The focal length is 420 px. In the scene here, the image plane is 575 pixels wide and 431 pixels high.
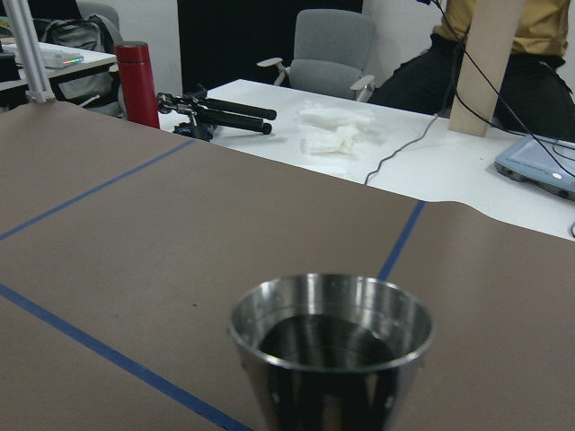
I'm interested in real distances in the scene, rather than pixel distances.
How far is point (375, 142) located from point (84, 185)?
0.671 meters

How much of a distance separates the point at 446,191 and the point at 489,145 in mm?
287

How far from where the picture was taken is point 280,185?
606 mm

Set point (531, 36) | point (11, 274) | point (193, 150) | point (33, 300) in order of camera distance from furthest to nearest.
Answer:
1. point (531, 36)
2. point (193, 150)
3. point (11, 274)
4. point (33, 300)

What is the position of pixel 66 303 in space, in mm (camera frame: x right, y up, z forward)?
(-212, -81, 398)

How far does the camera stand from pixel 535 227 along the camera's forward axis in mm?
720

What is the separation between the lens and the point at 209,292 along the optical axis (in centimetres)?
41.6

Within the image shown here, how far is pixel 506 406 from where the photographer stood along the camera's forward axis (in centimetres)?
32.1

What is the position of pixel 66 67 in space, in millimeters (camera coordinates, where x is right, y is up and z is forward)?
(-809, 550, 1525)

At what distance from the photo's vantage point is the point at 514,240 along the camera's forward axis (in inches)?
19.95

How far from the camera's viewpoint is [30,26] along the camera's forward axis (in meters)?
0.783

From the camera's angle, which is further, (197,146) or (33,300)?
(197,146)

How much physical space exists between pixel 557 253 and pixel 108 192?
0.573 metres

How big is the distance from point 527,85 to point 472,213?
91.1 centimetres

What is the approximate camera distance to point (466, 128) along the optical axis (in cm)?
107.4

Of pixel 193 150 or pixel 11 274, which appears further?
pixel 193 150

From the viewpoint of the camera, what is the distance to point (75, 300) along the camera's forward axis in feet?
1.313

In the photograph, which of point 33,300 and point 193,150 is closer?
point 33,300

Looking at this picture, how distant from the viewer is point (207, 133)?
969 millimetres

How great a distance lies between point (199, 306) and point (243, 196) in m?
0.214

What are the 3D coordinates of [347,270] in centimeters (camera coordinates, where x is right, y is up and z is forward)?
(6.4, -5.7, 45.1)

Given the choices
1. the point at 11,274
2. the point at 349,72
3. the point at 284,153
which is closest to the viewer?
the point at 11,274

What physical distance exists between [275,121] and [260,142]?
0.143 meters
